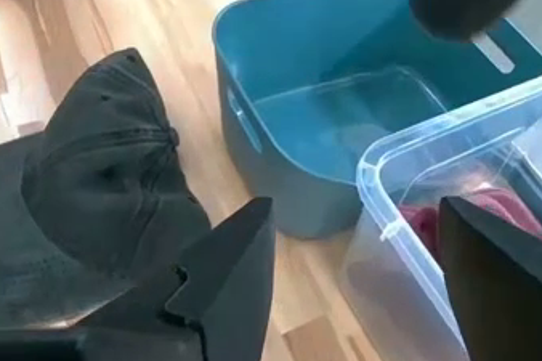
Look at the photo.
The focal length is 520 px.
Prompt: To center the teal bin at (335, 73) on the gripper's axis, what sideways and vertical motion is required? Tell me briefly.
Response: You'd move 0.9 centimetres right and 8.3 centimetres down.

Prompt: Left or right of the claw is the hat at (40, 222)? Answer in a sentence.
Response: To center on the hat at (40, 222), the arm must translate left.

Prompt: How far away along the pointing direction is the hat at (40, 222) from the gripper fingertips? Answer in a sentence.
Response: Projected onto the approach axis, the distance from the fingertips to the hat at (40, 222) comes to 20.9 centimetres.

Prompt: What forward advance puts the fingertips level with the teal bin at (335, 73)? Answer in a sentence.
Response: In the gripper's forward direction, the gap from the tips to the teal bin at (335, 73) measures 43.8 centimetres.

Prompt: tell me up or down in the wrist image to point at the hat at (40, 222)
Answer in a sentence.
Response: In the wrist camera image, pointing straight at the hat at (40, 222) requires the gripper to move down.

